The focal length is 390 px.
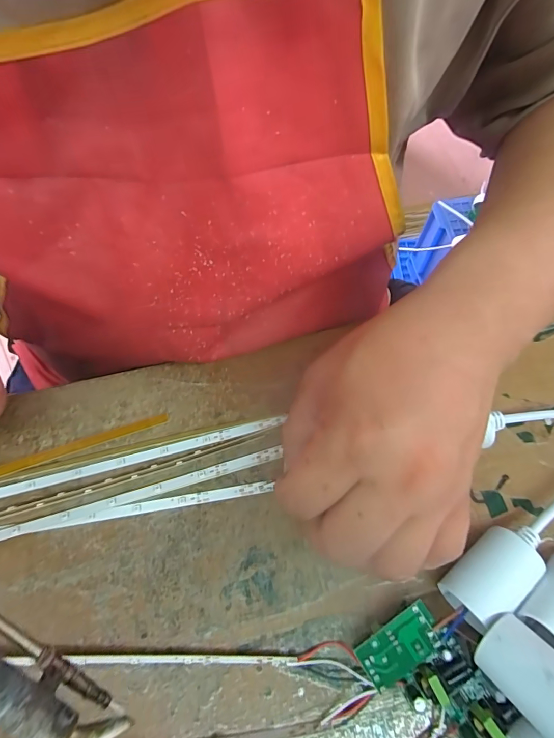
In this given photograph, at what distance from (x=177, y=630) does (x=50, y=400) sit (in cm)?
15.6

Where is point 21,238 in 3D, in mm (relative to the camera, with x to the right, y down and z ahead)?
(-133, -68, 202)

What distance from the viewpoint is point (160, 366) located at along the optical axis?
258 millimetres

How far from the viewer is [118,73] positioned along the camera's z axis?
155 mm

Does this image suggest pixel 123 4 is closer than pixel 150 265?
Yes

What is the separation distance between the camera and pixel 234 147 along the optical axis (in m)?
0.162

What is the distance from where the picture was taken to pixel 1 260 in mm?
213

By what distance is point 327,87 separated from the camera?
0.161m

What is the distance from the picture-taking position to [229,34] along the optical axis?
139 mm

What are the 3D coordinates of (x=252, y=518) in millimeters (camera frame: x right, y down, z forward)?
(-14, 83, 217)

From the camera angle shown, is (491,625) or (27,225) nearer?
(491,625)

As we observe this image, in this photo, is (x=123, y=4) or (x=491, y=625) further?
(x=491, y=625)

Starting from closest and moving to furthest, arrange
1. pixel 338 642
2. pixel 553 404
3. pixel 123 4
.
pixel 123 4, pixel 338 642, pixel 553 404

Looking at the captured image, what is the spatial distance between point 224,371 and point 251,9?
176mm

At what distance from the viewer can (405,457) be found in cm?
14.8

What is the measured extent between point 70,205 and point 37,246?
0.030 metres

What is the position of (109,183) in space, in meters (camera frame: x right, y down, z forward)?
(-0.079, -0.087, 0.182)

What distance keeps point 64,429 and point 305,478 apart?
0.162m

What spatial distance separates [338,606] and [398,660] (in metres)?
0.034

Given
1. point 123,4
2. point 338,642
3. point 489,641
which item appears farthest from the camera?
point 338,642

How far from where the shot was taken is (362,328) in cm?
18.2

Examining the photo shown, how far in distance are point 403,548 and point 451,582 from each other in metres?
0.047

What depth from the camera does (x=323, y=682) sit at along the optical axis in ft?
0.604
